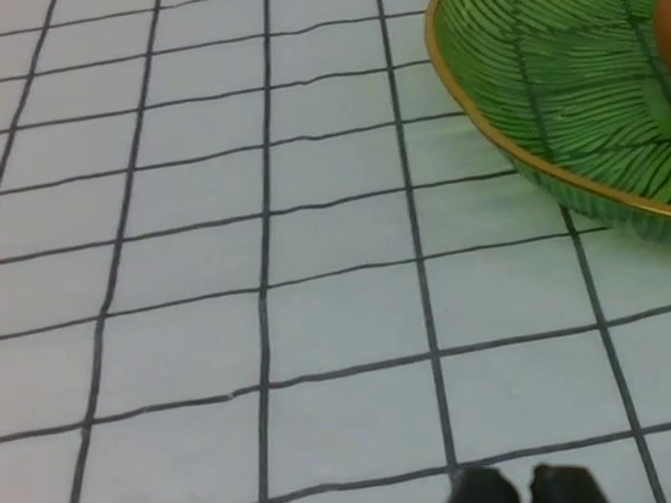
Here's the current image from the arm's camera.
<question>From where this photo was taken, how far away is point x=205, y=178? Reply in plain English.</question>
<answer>Seen from the camera, point x=205, y=178 lies at a depth of 39.3 cm.</answer>
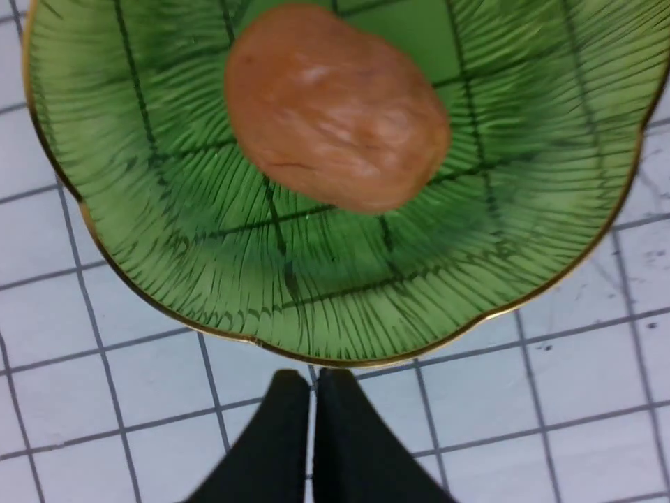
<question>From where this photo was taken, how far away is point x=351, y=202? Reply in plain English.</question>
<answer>Seen from the camera, point x=351, y=202 lies at a depth of 24.9 cm.</answer>
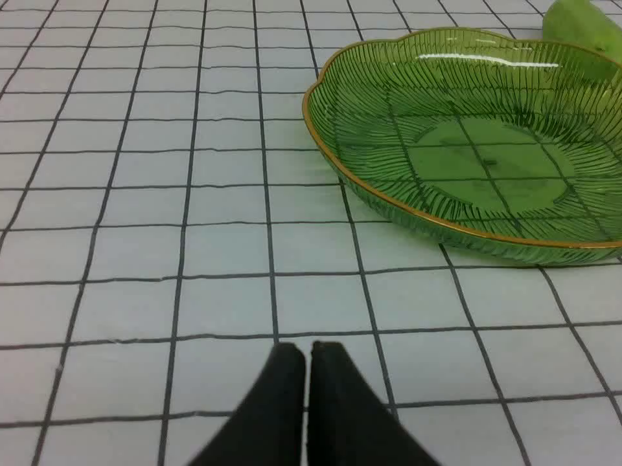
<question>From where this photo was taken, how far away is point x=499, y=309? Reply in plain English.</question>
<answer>Seen from the camera, point x=499, y=309 lies at a depth of 29.8 cm.</answer>
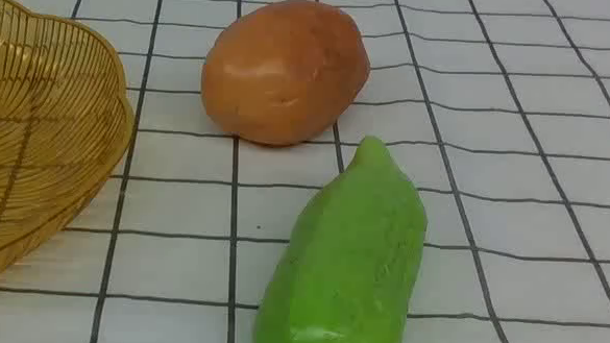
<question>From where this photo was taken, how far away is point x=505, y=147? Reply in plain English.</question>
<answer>Seen from the camera, point x=505, y=147 lies at a depth of 45.9 cm.</answer>
